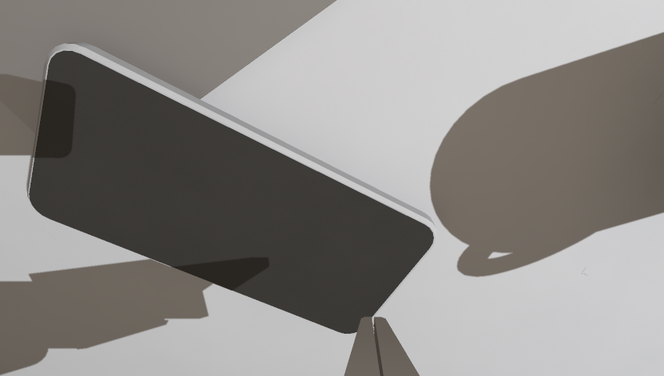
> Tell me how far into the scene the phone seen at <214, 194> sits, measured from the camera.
roughly 13.3 cm
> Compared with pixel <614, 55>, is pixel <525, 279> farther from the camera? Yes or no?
yes
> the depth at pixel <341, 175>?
roughly 13.1 cm
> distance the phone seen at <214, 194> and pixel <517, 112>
roughly 11.9 cm
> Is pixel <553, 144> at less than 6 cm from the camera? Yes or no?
no
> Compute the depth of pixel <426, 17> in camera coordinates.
roughly 11.4 cm
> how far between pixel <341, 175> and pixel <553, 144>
roughly 8.4 cm
